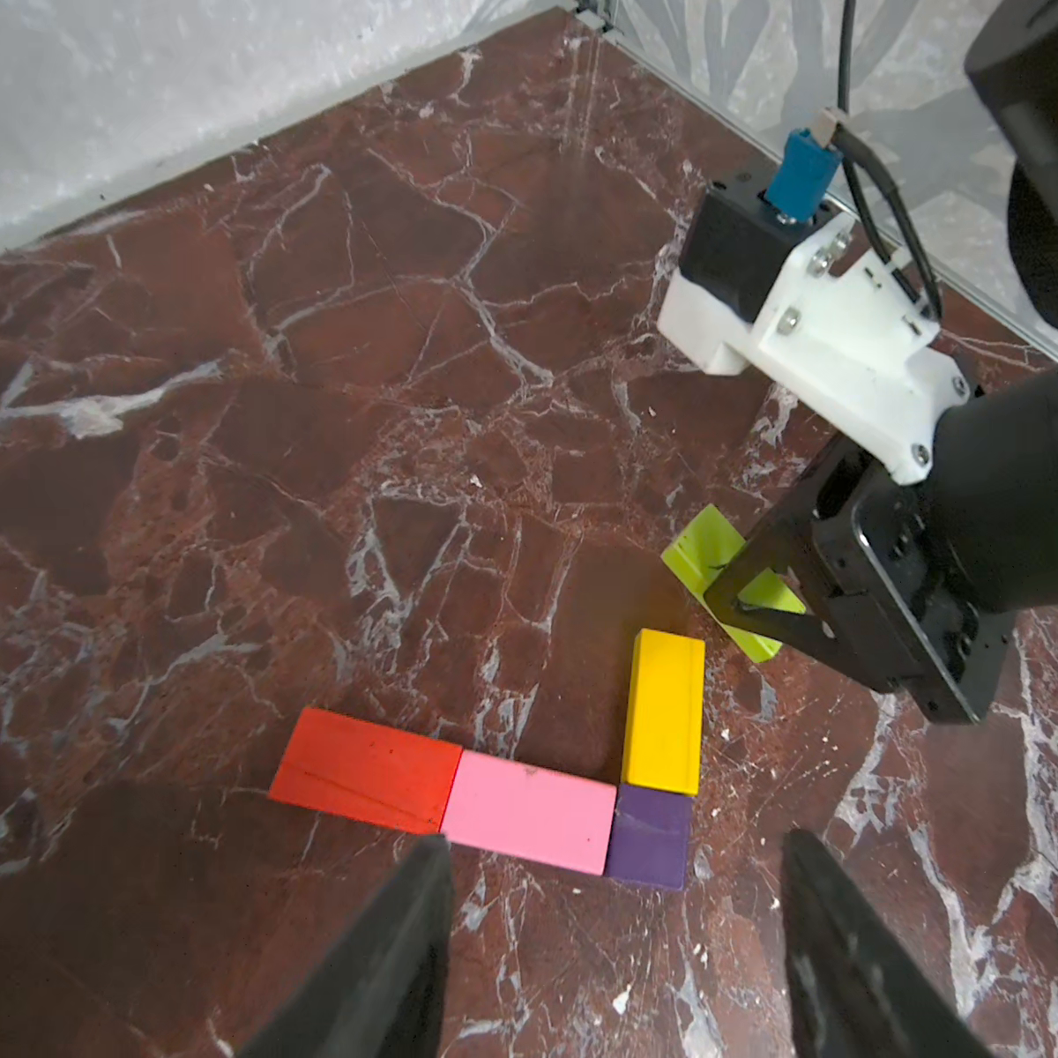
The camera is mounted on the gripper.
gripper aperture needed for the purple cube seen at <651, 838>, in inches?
I'd put it at 1.2in.
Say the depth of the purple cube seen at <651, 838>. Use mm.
Roughly 222mm.
